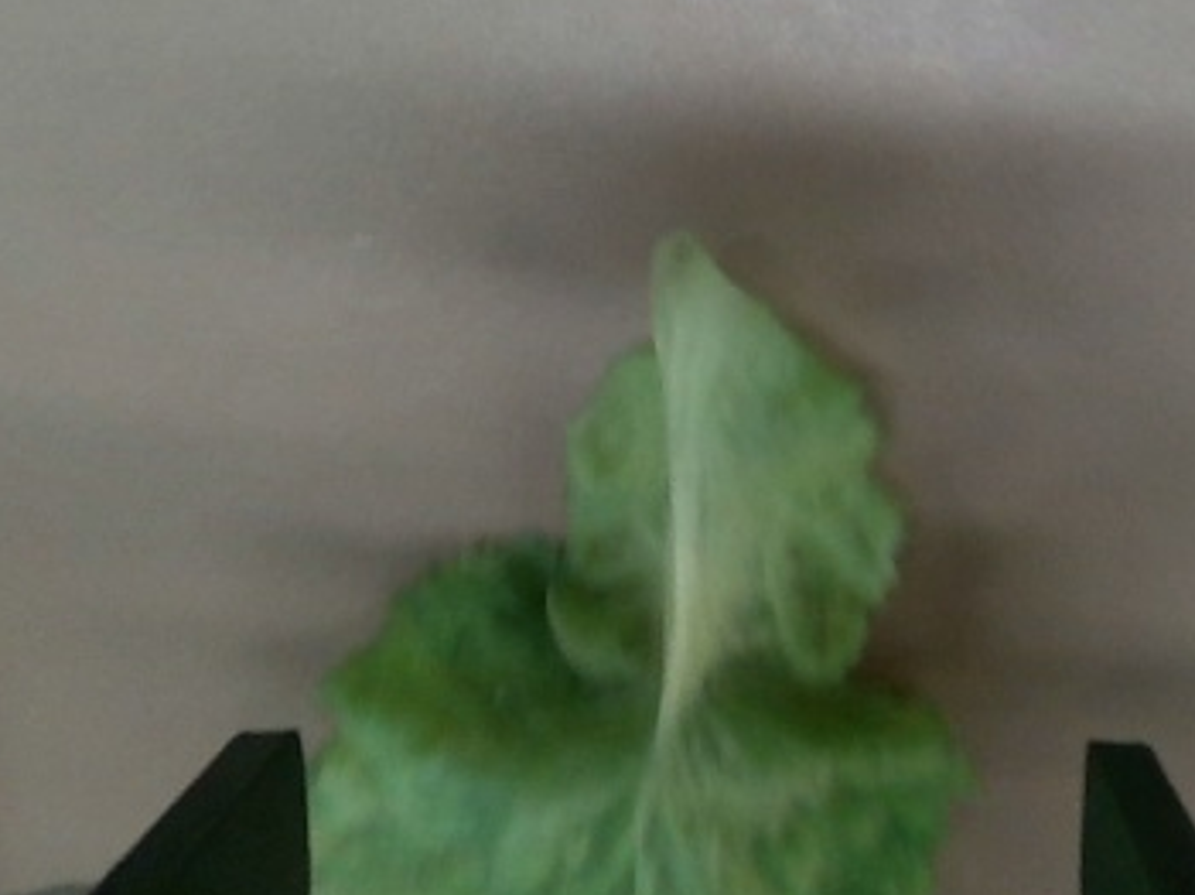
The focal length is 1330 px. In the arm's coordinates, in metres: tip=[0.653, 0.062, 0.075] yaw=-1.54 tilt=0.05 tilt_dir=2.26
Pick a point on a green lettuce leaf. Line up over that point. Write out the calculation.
Green lettuce leaf: at (623, 814)
Going straight down, the gripper lands at: (740, 597)
Gap right in the picture: about -0.022 m
Gap up in the picture: about -0.042 m
Picture right, in the arm's axes = (cos(yaw), sin(yaw)) = (cos(-1.54), sin(-1.54)) = (0.031, -1.000)
Picture up, in the arm's axes = (-sin(yaw), cos(yaw)) = (1.000, 0.031)
Move = gap right * picture right + gap up * picture up = -0.022 * (0.031, -1.000) + (-0.042) * (1.000, 0.031) = (-0.043, 0.021) m
New position = tip + move = (0.653, 0.062) + (-0.043, 0.021) = (0.610, 0.083) m
Length of the move = sqrt((-0.043)^2 + 0.021^2) = 0.048 m
Already lined up (within 0.02 m)? 0.048 >= 0.02, so no
